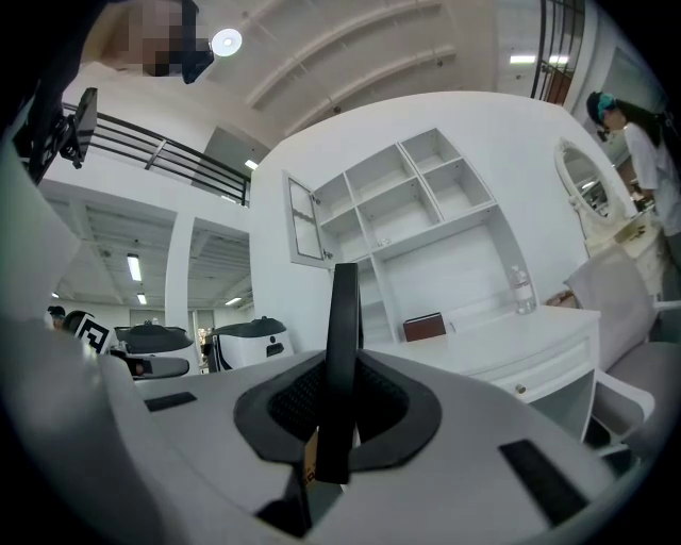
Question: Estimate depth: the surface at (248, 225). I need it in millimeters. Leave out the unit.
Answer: 2129

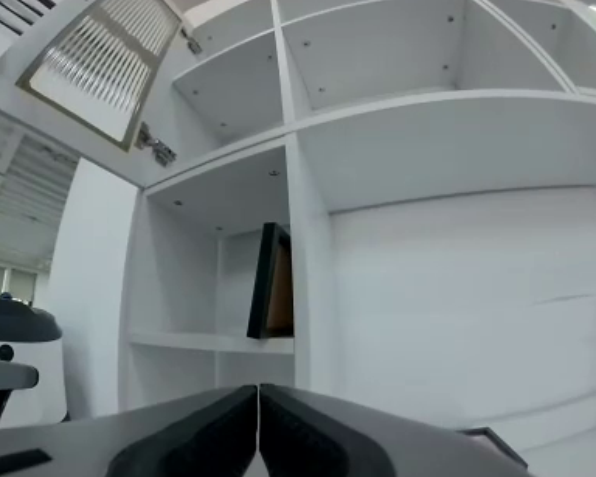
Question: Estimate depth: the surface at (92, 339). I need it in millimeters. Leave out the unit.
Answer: 641

